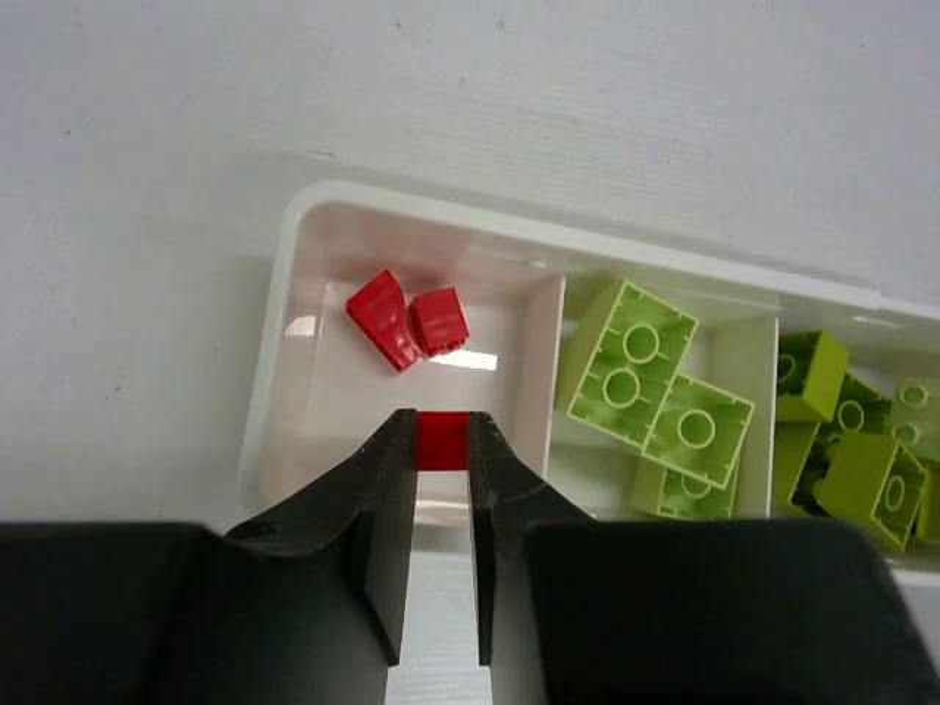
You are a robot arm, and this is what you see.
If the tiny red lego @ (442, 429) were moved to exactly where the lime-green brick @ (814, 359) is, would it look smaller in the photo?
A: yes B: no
A

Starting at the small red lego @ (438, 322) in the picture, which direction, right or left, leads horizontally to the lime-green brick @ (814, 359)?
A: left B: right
B

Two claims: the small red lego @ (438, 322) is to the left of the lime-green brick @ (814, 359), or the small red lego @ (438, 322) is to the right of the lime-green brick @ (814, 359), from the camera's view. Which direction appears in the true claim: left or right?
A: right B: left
B

